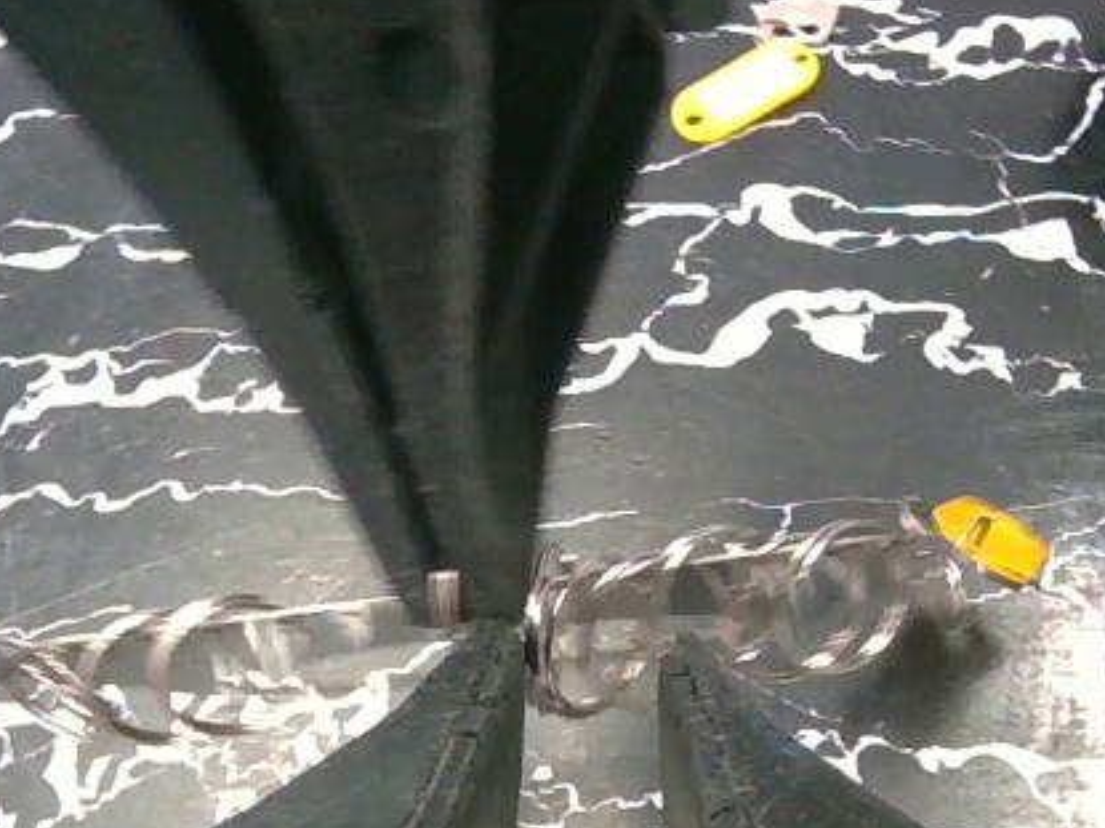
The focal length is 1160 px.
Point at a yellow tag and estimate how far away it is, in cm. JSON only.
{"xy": [722, 105], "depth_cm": 35.6}
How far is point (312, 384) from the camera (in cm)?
12.5
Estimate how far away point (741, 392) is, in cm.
31.1
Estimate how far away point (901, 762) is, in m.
0.261
